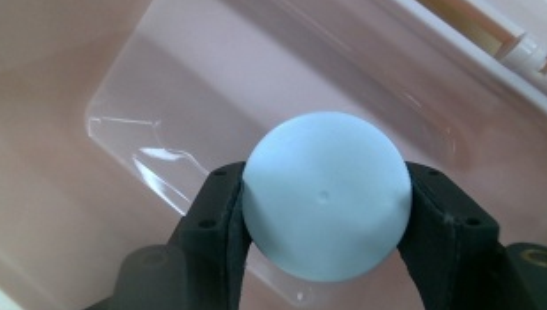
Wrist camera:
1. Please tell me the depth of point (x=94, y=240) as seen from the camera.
0.189 m from the camera.
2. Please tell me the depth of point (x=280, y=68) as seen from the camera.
0.234 m from the camera.
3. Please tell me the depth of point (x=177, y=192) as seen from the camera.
0.257 m from the camera.
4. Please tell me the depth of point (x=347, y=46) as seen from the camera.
0.225 m from the camera.
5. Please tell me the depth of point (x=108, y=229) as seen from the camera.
0.203 m from the camera.
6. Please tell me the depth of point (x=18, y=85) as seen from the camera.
0.207 m from the camera.
